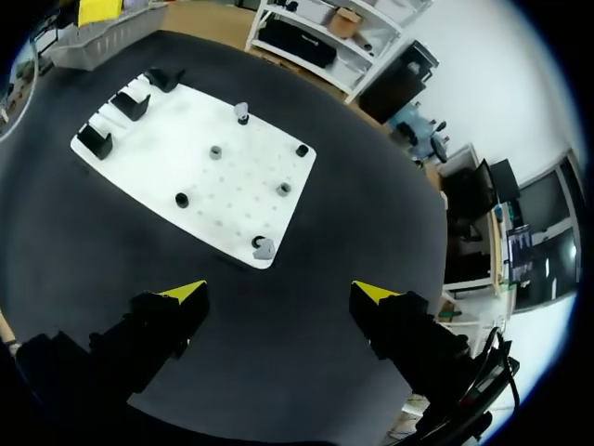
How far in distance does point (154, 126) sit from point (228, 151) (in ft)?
0.32

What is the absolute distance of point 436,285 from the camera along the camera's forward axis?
0.29m

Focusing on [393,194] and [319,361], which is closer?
[319,361]

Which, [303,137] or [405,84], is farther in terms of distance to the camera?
[405,84]

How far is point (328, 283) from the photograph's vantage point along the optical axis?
20.2 cm

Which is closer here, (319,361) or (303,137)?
(319,361)

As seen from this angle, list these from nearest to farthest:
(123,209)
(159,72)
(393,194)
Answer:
(123,209) < (159,72) < (393,194)

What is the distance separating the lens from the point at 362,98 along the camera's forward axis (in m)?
1.69

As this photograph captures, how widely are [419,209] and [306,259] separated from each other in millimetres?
270

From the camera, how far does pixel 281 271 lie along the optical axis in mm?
187

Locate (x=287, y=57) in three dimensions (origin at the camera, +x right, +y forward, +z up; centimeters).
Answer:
(1.6, 142.2, 152.2)

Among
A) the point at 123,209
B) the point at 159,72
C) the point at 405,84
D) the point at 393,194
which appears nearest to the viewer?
the point at 123,209

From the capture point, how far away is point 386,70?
1.35m

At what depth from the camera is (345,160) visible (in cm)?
26.9

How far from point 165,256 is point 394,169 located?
373mm

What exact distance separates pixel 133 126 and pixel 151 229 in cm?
12.9

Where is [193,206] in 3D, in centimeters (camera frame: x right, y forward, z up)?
(-8.5, 16.8, 0.9)

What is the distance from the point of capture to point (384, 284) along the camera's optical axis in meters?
0.23

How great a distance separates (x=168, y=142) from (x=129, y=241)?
0.11 metres

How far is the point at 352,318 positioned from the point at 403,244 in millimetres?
149

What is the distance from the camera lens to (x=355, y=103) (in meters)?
1.73

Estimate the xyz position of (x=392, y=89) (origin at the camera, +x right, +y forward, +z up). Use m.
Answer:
(1.033, 1.405, 1.232)

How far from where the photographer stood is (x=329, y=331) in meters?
0.19
